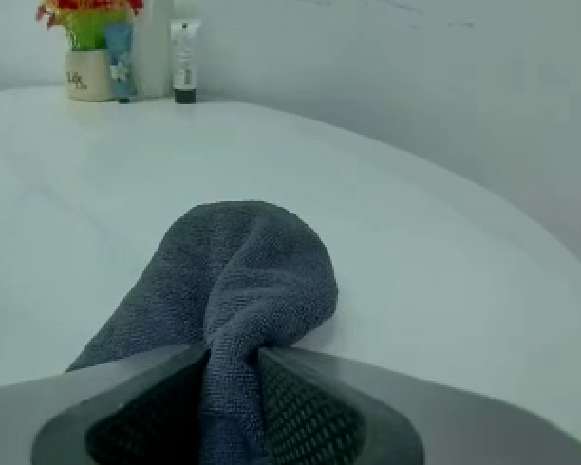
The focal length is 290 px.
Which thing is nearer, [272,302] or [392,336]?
[272,302]

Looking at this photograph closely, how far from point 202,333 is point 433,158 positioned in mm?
495

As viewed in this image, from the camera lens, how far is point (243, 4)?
34.8 cm

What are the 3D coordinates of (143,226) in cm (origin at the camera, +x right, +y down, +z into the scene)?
(-9.8, -0.3, 17.5)

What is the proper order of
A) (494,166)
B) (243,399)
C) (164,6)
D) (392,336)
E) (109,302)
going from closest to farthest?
(243,399) < (109,302) < (392,336) < (164,6) < (494,166)

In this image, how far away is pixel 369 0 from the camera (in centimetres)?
33.9

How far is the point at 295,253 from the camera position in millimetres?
135

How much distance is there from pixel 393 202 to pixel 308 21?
0.303 meters

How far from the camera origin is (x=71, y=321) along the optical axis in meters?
0.114

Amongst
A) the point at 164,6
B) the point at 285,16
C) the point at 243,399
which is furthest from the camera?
the point at 285,16

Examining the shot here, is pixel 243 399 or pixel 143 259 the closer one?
pixel 243 399

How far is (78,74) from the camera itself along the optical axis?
0.319 metres

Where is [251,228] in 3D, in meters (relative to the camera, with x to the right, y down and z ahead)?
(-0.018, -0.002, 0.136)

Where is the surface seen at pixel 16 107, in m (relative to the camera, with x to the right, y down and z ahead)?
(-0.439, -0.202, 0.307)

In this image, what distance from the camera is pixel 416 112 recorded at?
0.436 metres

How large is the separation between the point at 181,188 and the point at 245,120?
0.184 metres

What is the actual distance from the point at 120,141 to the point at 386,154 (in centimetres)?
31.4

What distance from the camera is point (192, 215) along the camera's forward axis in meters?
0.138

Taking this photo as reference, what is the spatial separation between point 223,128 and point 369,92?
0.807 feet

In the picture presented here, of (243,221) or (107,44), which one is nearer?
(243,221)

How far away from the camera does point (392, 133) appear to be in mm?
460

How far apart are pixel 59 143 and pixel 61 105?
165mm

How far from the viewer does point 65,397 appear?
54 millimetres
